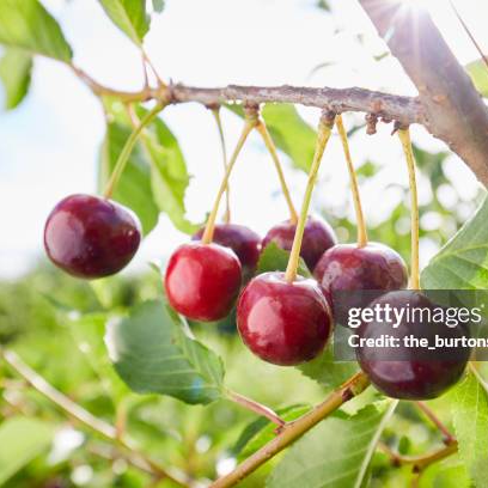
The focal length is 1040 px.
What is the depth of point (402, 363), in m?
0.21
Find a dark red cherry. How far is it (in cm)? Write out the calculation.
Pixel: (412, 360)
Edge pixels: (373, 302), (444, 390)
Size in pixels = √((444 − 373)² + (390 − 302)²) = 113 px
Actual size ≈ 2.3 cm
Depth = focal length × actual size / size in pixels = 1040 × 2.3 / 113 = 21.2 cm
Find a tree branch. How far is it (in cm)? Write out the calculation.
Pixel: (274, 95)
Edge pixels: (75, 73), (420, 107)
Size in pixels = √((420 − 75)² + (107 − 73)²) = 347 px
Actual size ≈ 7.4 cm
Depth = focal length × actual size / size in pixels = 1040 × 7.4 / 347 = 22.2 cm
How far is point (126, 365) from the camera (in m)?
0.28
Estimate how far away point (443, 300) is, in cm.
21.3
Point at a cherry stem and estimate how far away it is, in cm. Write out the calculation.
Pixel: (310, 185)
Edge pixels: (288, 282), (328, 110)
Size in pixels = √((328 − 288)² + (282 − 110)²) = 177 px
Actual size ≈ 3.8 cm
Depth = focal length × actual size / size in pixels = 1040 × 3.8 / 177 = 22.3 cm
